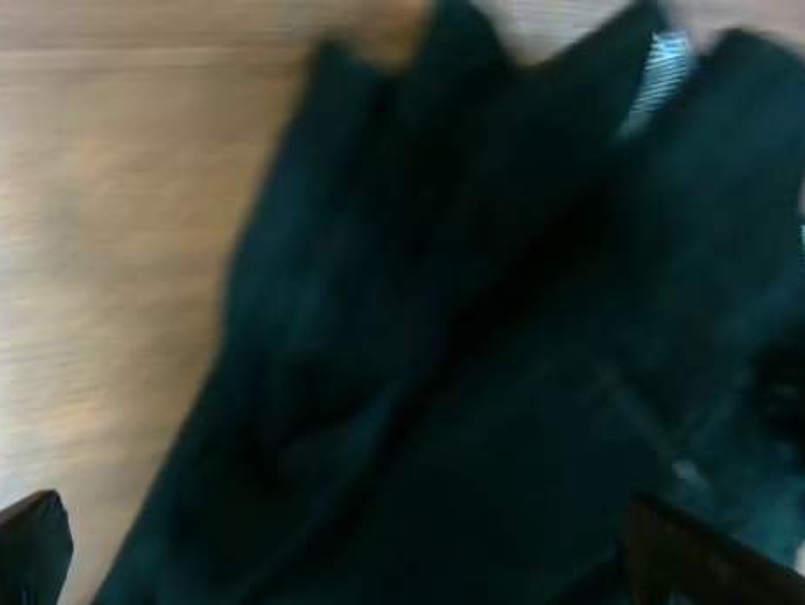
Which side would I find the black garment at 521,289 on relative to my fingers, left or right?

right

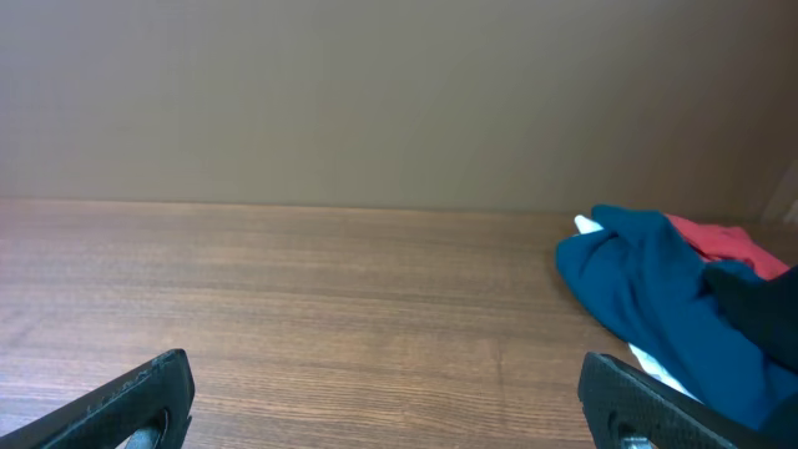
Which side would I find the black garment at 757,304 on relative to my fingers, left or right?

right

